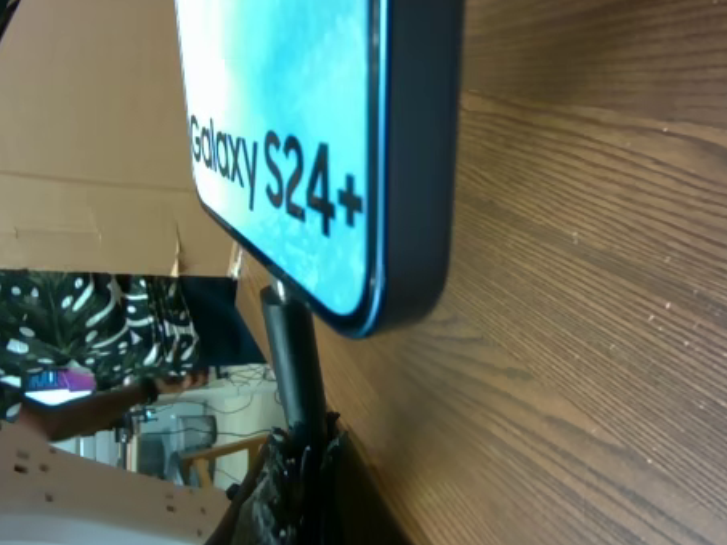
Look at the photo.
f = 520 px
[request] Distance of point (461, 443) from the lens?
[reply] 40.0 centimetres
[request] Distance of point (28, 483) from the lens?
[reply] 27.9 centimetres
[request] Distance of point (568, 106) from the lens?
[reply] 32.5 centimetres
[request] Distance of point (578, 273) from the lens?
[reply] 31.7 centimetres
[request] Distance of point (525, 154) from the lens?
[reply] 35.4 centimetres
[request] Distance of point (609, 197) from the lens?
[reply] 30.0 centimetres
